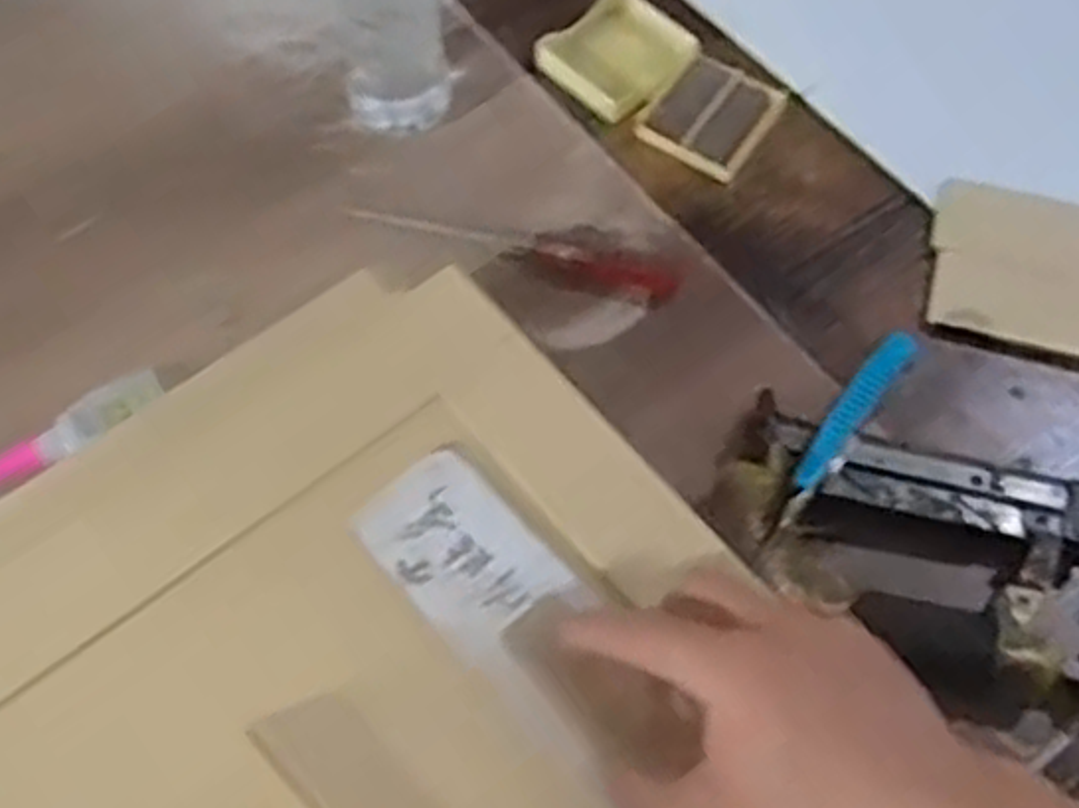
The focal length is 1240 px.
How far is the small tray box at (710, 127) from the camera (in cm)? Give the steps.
Opposite edges: (642, 110), (744, 166)
Real span ≈ 7.3 cm
Span in the image = sqrt((744 - 642)^2 + (166 - 110)^2) = 116 px
Distance = focal length * real span / span in the image = 1240 * 7.3 / 116 = 78.0 cm
